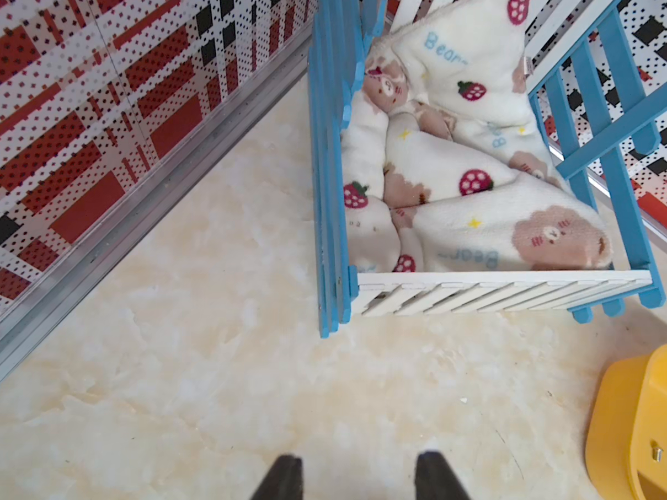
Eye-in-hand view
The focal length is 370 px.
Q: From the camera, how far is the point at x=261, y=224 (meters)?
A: 0.364 m
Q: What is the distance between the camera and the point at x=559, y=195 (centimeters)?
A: 33.3 cm
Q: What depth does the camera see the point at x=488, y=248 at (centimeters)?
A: 31.6 cm
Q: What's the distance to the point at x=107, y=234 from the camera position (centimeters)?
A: 38.2 cm
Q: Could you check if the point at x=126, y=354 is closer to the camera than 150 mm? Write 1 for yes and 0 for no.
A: 0
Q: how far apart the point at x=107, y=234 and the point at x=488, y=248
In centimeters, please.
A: 36.4 cm
